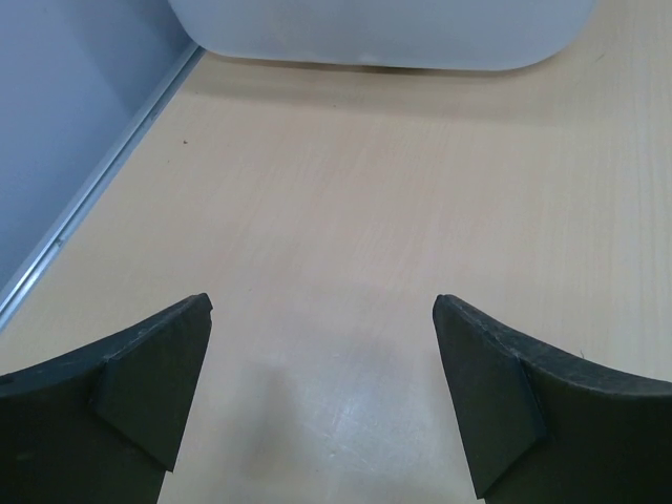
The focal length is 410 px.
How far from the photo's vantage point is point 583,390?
0.063 metres

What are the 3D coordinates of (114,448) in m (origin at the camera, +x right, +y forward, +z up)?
(-0.048, 0.087, -0.041)

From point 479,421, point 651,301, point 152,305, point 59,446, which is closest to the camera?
point 59,446

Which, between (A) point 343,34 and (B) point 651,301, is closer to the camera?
(B) point 651,301

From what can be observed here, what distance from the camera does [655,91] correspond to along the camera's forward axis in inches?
9.60

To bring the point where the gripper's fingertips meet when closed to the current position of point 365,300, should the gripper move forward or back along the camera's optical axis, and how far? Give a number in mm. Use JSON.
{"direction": "forward", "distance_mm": 58}

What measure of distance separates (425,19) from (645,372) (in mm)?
214

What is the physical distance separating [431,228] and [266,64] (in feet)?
0.614

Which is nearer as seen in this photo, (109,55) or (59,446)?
(59,446)

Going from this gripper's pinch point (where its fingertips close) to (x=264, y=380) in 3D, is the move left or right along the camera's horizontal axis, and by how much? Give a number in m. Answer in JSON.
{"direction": "left", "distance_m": 0.030}

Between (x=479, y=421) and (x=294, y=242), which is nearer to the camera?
(x=479, y=421)

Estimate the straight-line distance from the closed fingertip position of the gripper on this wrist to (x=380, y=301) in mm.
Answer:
63

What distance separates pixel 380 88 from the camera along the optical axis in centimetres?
27.8

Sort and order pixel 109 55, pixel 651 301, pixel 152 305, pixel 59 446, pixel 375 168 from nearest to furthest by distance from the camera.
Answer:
pixel 59 446 < pixel 651 301 < pixel 152 305 < pixel 375 168 < pixel 109 55

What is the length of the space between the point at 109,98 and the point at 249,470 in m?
0.288

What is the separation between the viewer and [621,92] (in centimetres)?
24.7

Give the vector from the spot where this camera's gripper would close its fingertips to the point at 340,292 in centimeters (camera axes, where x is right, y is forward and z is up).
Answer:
(0.7, 6.2, -0.2)

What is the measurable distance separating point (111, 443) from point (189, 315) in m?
0.049

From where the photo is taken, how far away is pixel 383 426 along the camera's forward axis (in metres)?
0.179

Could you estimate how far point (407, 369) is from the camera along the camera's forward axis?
0.189 m

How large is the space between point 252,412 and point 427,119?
0.199 metres

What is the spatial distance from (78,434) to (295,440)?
119mm

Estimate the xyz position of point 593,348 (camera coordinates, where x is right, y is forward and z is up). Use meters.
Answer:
(0.113, 0.181, -0.040)

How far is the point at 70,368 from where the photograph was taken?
82 mm

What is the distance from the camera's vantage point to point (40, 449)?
66 mm

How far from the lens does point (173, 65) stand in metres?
0.352

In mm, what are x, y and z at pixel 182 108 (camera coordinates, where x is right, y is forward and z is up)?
(-115, 298, 109)
